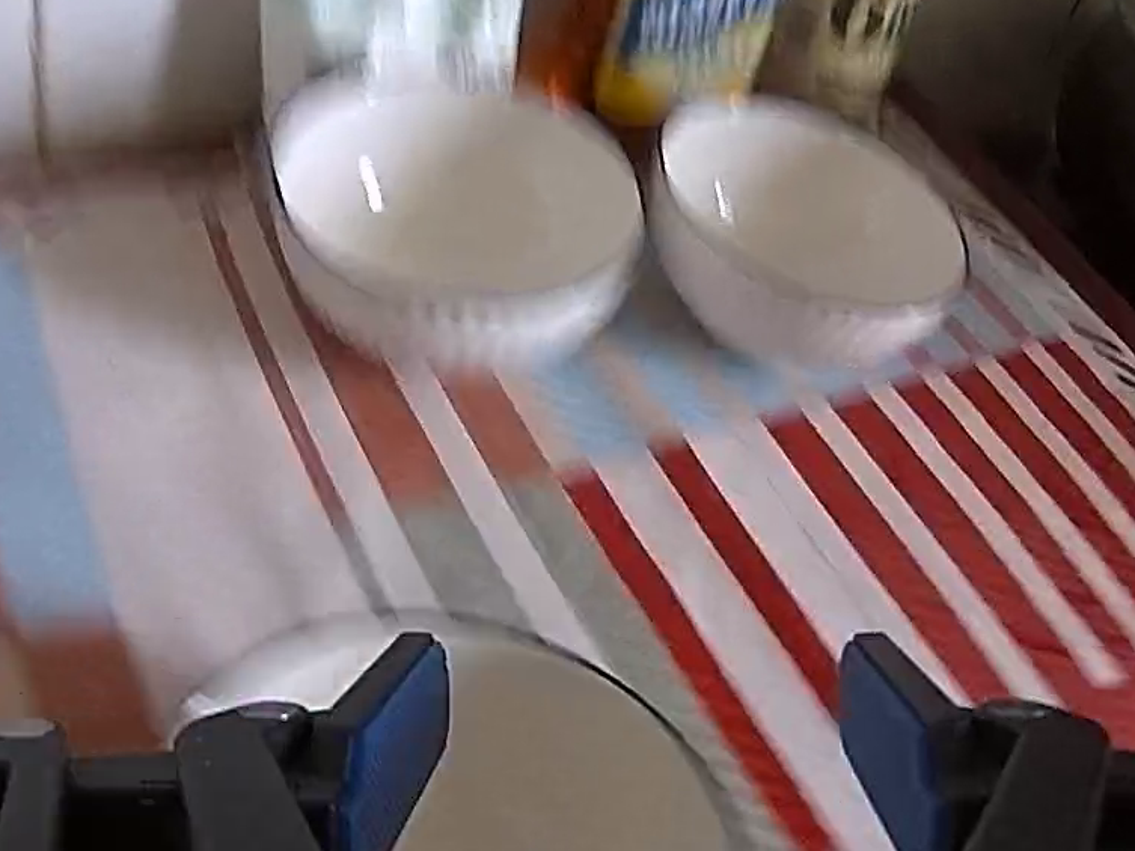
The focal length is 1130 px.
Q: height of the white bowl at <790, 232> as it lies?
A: 5.9 cm
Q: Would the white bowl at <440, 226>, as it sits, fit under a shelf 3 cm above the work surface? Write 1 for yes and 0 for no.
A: 0
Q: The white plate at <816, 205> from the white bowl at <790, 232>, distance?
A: 1.5 cm
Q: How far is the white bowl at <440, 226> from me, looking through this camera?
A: 37.1 cm
